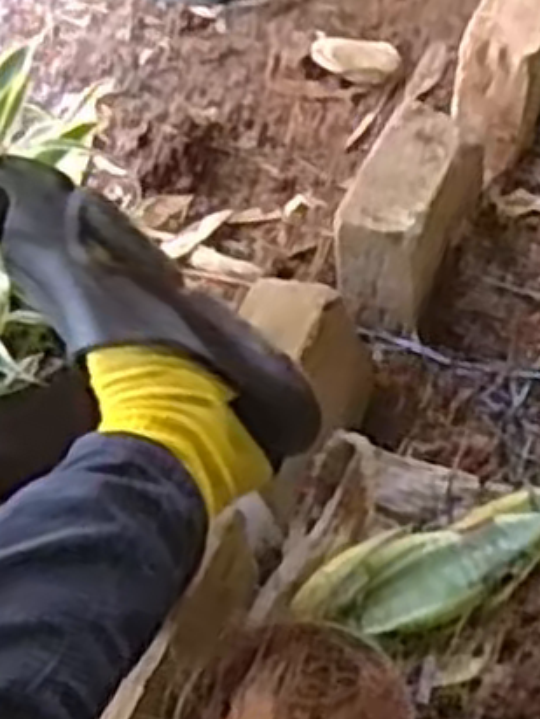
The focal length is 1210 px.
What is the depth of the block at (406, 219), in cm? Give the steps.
Edge pixels: (449, 116), (353, 317)
Real size ≈ 20.1 cm
Size in pixels = √((449 − 353)² + (317 − 116)²) = 223 px
Distance from the camera = focal length × real size / size in pixels = 1210 × 20.1 / 223 = 109.1 cm
